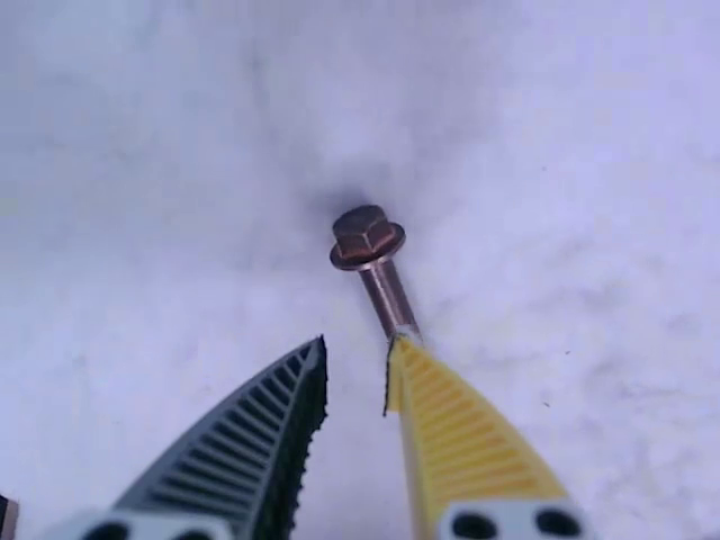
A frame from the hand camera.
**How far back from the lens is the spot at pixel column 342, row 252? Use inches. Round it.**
Roughly 6in.

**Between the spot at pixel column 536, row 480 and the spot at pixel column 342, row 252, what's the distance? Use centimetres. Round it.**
Roughly 8cm in a straight line.

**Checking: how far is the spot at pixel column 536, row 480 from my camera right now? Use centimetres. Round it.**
Around 8cm.

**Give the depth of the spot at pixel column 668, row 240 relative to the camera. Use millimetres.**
That's 148mm.

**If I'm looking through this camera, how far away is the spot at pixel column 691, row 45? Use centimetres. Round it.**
Depth: 13cm.

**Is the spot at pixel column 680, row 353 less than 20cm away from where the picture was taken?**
Yes.

